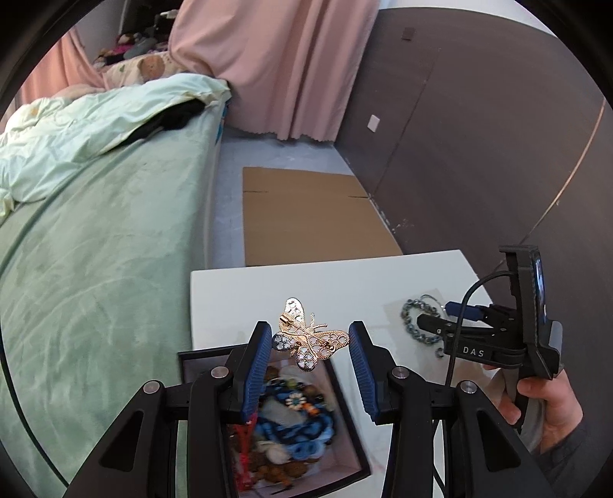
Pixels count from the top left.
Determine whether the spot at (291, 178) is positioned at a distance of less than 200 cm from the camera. Yes
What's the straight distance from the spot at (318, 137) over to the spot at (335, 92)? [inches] It comes to 14.0 in.
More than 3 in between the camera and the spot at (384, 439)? Yes
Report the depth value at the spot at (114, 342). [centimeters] Roughly 16.0 cm.
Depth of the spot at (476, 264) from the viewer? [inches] Close to 25.4 in.
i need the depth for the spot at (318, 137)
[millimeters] Close to 1462 mm.
